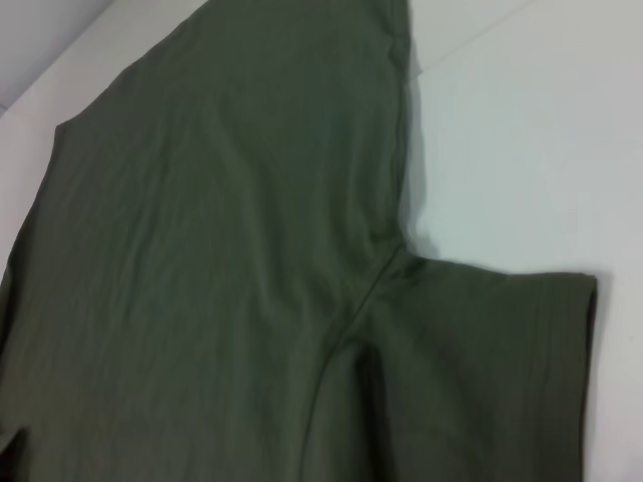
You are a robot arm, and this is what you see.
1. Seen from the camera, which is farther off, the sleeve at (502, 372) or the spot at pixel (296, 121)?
The spot at pixel (296, 121) sits farther back.
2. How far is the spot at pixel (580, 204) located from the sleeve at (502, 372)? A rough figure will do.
It comes to 77 millimeters.
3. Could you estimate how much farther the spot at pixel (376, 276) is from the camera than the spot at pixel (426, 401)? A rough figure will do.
Estimated 50 millimeters.
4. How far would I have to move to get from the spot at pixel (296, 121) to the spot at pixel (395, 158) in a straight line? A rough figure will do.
Estimated: 113 millimeters.
